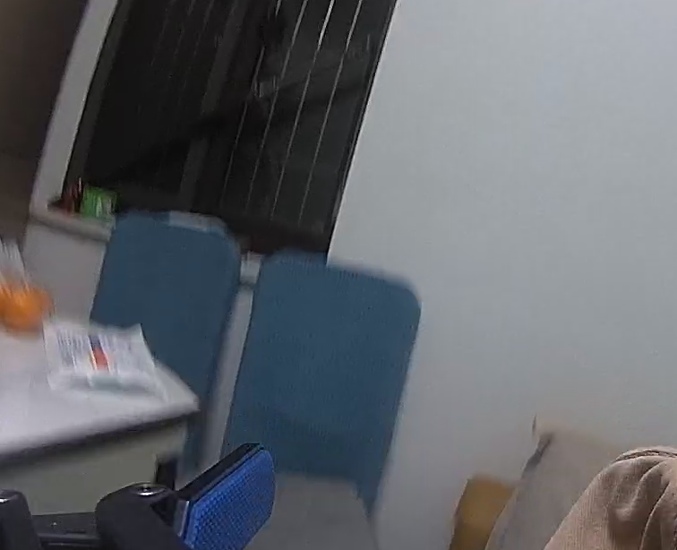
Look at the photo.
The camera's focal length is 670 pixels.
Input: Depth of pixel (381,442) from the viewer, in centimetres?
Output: 134.8cm
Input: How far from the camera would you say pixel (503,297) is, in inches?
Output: 50.9in
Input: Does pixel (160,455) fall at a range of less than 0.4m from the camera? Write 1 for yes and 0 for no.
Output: 0
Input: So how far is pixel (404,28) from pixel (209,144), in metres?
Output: 0.586m
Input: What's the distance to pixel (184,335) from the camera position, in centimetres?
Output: 146.5cm
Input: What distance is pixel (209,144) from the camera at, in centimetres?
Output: 168.0cm
